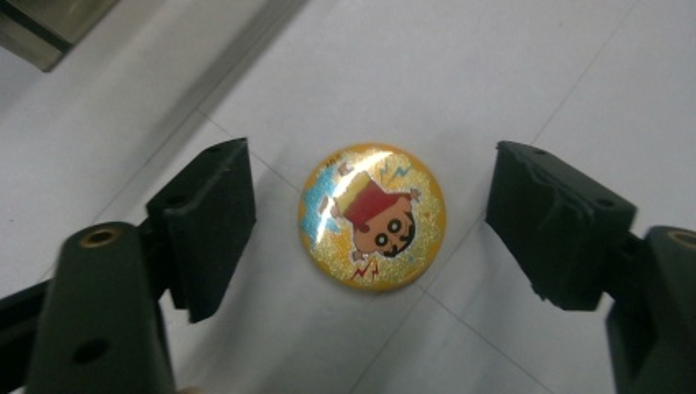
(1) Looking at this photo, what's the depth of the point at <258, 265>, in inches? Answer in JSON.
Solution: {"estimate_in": 4.2}
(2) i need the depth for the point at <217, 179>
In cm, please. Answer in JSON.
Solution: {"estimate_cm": 7.8}
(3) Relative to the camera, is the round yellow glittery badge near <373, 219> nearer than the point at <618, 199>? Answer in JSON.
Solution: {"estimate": false}
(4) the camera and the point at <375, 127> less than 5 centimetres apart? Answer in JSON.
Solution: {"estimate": false}
